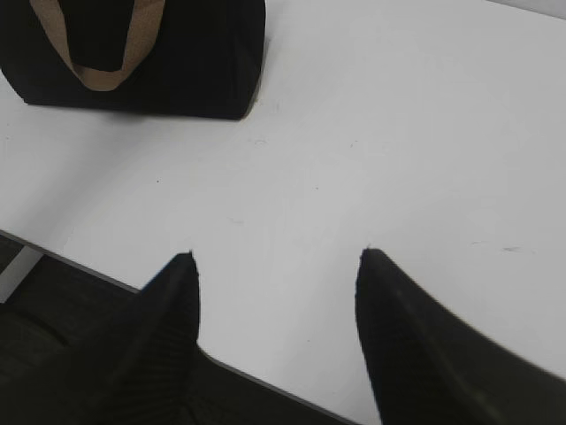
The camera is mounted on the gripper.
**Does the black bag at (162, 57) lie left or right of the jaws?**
left

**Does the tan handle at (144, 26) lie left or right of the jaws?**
left

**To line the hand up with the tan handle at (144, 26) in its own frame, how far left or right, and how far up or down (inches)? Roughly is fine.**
4 inches to the left, then 2 inches up

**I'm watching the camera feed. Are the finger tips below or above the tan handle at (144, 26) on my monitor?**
below

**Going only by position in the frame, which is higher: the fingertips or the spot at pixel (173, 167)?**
the spot at pixel (173, 167)

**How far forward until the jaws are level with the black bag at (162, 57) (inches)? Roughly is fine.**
13 inches

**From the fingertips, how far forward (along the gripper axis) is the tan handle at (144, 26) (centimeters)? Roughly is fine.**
32 centimeters

